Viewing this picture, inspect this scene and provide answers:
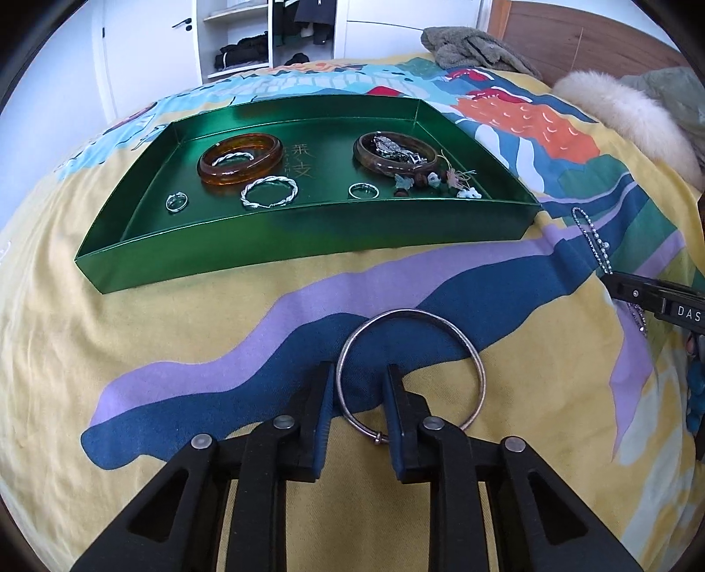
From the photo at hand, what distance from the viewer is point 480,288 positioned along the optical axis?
0.464ft

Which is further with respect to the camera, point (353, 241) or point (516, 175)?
point (516, 175)

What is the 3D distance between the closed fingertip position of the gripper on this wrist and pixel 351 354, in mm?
20

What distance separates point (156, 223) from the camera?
152 millimetres

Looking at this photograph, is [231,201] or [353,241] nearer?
[353,241]

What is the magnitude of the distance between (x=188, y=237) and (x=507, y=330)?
16.8cm

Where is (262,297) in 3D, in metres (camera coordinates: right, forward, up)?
(-0.046, 0.124, 0.001)

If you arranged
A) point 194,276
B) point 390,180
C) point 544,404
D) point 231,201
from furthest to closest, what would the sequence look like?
point 390,180 > point 231,201 > point 194,276 > point 544,404

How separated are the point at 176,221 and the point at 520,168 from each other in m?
0.304

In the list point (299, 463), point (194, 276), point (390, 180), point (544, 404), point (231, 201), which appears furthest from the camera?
point (390, 180)

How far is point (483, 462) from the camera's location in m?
0.062

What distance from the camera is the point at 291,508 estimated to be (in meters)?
0.077

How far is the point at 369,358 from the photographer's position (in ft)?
0.379

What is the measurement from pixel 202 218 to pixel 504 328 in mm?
197

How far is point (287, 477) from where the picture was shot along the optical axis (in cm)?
6.3

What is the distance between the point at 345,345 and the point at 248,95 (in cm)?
47.0

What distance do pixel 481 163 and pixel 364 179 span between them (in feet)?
0.345

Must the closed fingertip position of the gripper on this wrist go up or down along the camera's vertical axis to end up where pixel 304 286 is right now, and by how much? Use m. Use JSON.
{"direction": "up", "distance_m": 0.041}

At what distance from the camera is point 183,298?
0.121 meters

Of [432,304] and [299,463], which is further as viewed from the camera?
[432,304]

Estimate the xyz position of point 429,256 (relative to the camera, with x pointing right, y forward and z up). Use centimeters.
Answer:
(4.1, 15.1, 2.5)

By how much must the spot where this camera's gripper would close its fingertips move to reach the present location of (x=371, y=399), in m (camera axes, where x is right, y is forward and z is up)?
(0.005, -0.025, -0.006)

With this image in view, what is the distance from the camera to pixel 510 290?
14.2 cm

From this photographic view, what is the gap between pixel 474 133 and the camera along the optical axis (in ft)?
0.709

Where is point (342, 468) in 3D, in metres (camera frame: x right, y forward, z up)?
(-0.006, 0.088, -0.063)

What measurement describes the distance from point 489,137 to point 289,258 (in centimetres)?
23.1

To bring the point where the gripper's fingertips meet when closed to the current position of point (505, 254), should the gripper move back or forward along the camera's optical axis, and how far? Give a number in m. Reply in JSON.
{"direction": "forward", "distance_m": 0.027}
